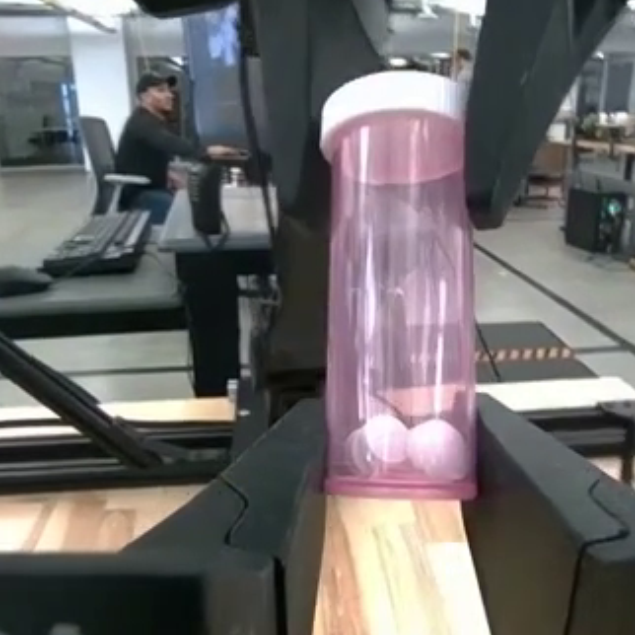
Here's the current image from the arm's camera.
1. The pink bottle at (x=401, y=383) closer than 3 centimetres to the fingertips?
yes
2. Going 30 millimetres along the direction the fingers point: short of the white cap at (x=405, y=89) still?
no
